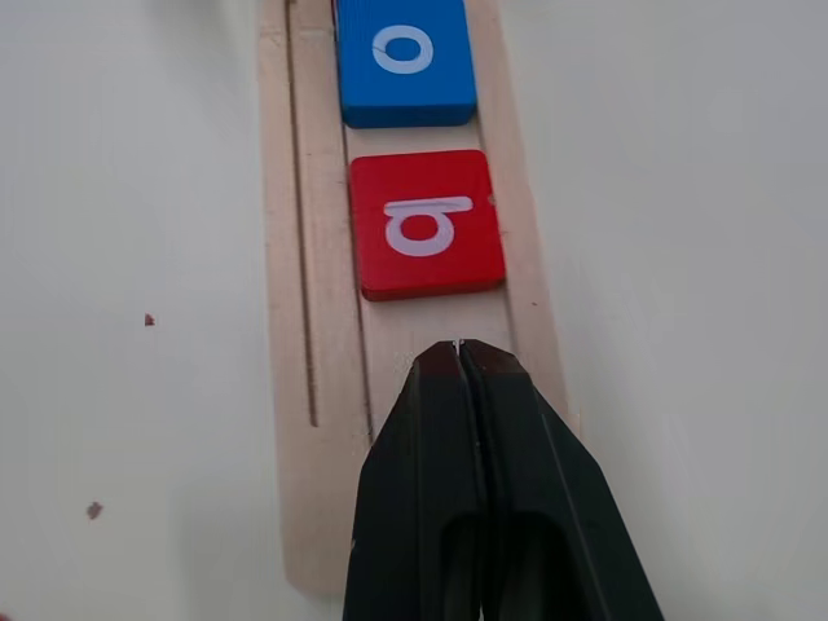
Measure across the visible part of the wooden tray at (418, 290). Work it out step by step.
Actual size ~ 6.7 cm
Opposite edges: (269, 299), (545, 283)
Apparent size = sqrt((545 - 269)**2 + (299 - 283)**2) = 276 px
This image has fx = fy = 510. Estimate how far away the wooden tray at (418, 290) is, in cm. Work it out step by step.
Distance from the camera = focal length * actual size / apparent size = 510 * 6.7 / 276 = 12.4 cm
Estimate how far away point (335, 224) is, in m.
0.125
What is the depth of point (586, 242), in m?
0.129
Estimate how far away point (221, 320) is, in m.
0.122
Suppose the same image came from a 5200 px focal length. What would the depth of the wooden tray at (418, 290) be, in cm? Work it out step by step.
Distance from the camera = focal length * actual size / apparent size = 5200 * 6.7 / 276 = 126.2 cm
